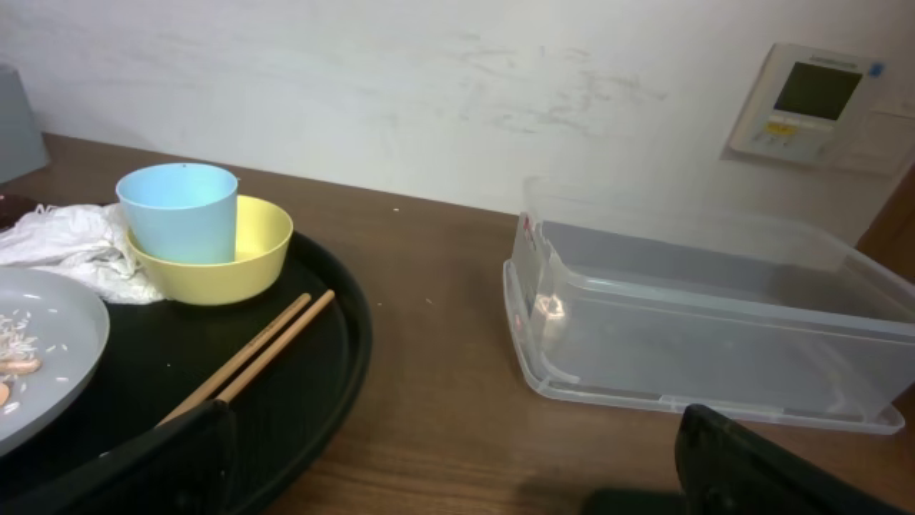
forward reach from fingertips to the plate located at (62, 314): 7.8 inches
fingertip plane to the blue cup: 8.9 inches
fingertips → the tray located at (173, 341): 11.9 inches
side offset from the gripper to the white napkin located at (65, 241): 11.4 inches left
the bowl located at (202, 285) side relative to gripper (left/right): Left
tool tip to the bowl located at (202, 285) along axis: 8.8 inches
the plate located at (62, 314) left-right offset from the jaws: 10.7 inches left
